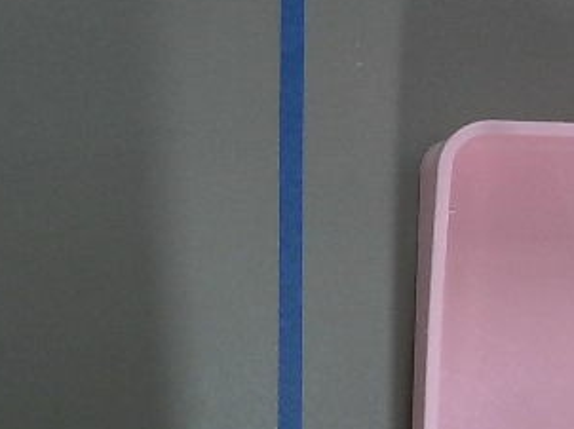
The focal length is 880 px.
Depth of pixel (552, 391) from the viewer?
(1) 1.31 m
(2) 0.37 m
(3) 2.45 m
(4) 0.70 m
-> 2
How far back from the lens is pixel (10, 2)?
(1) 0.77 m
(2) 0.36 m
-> 2
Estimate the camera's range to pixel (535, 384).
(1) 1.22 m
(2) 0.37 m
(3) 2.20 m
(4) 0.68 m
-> 2
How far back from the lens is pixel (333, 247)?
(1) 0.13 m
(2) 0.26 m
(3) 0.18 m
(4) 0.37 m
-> 4
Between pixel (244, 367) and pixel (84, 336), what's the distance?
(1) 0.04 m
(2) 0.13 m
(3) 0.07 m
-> 3
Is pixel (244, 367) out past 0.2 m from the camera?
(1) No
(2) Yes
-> 2
